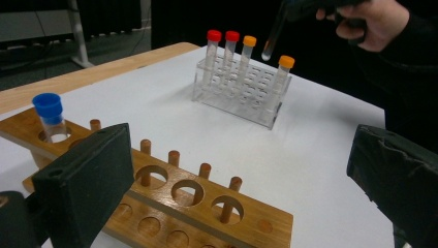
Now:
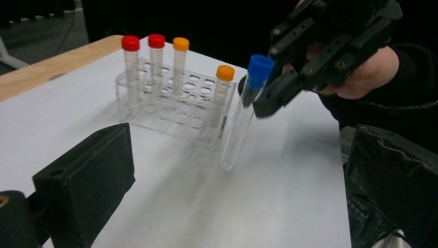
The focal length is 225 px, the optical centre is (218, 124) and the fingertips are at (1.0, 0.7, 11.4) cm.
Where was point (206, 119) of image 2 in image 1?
[264, 102]
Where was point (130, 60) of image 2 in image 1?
[211, 49]
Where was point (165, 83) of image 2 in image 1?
[232, 72]
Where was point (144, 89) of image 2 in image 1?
[216, 74]
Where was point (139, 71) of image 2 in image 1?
[215, 60]
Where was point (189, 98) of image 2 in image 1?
[252, 84]
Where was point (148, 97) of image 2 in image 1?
[218, 82]
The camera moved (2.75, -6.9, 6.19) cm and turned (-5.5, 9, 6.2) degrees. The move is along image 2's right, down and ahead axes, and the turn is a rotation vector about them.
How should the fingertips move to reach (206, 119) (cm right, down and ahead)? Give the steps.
Same point in image 1: (264, 102)
Lens distortion: small
Corrected for the turn = (264, 102) rotated by (5.5, -9, -6.2) degrees = (225, 78)
Shift in y = 78 - 119 = -41 px
Pixels from centre = 78 - 124 = -46 px
Depth = (focal length × move down - pixels from centre × move ahead) / shift = (225 × (-6.9) - (-46) × 6.19) / (-41) = (-1552.5 - (-284.74)) / (-41) = -1267.76 / (-41) = 30.9 cm
Right of the camera ≈ -1.8 cm
Down from the camera ≈ -0.7 cm
Offset = (right, down, depth) - fingertips = (-1.8, -0.7, 30.9) - (1.0, 0.7, 11.4) = (-2.8, -1.4, 19.5) cm
Would closing now pinch that exact spot? no
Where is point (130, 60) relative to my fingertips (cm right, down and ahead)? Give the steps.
Same point in image 1: (211, 49)
Lens distortion: small
Corrected for the turn = (211, 49) rotated by (5.5, -9, -6.2) degrees = (164, 26)
Shift in x = 164 - 130 = 34 px
Pixels from centre = 164 - 218 = -54 px
Depth = (focal length × move right - pixels from centre × move ahead) / shift = (225 × 2.75 - (-54) × 6.19) / 34 = (618.75 - (-334.26)) / 34 = 953.01 / 34 = 28.0 cm
Right of the camera = (x - centre x) × depth / focal length = (130 - 218) × 28.0 / 225 = -11.0 cm
Down from the camera = (y - centre y) × depth / focal length = (60 - 124) × 28.0 / 225 = -8.0 cm
Offset = (right, down, depth) - fingertips = (-11.0, -8.0, 28.0) - (1.0, 0.7, 11.4) = (-12.0, -8.7, 16.6) cm
Would closing now pinch that exact spot? no
